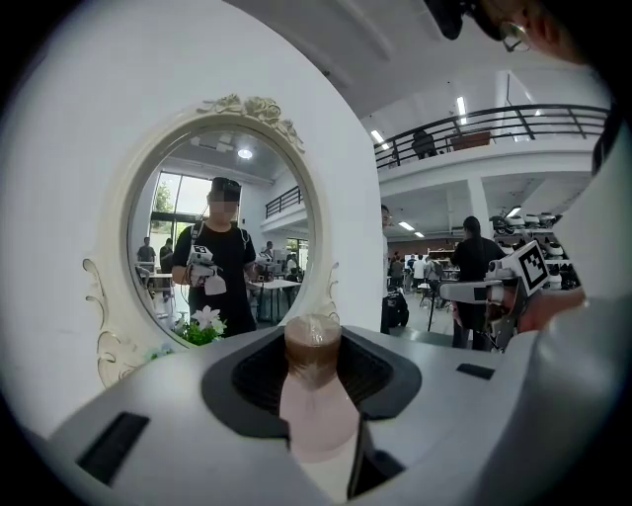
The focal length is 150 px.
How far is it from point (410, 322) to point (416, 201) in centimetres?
240.0

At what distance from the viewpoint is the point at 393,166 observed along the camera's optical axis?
2.427 meters

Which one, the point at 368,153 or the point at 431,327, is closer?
the point at 368,153

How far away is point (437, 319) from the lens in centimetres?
230.1

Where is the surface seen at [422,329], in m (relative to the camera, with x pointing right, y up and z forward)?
(1.813, -1.284, 2.054)

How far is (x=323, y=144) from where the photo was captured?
1.515ft

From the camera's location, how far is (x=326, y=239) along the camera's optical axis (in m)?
0.448

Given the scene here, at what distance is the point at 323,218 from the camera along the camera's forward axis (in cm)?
44.0

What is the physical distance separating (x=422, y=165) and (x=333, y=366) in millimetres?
2932

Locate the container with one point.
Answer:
(316, 400)

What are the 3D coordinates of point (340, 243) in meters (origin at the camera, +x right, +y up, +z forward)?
(0.087, 0.036, 0.512)

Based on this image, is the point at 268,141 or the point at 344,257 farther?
the point at 344,257

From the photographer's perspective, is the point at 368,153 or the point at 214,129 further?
the point at 368,153

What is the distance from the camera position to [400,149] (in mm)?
2401

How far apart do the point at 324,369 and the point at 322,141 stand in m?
0.609

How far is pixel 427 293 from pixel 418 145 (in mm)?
3560

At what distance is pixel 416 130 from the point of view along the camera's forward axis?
209.8cm

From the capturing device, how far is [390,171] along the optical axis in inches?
91.51
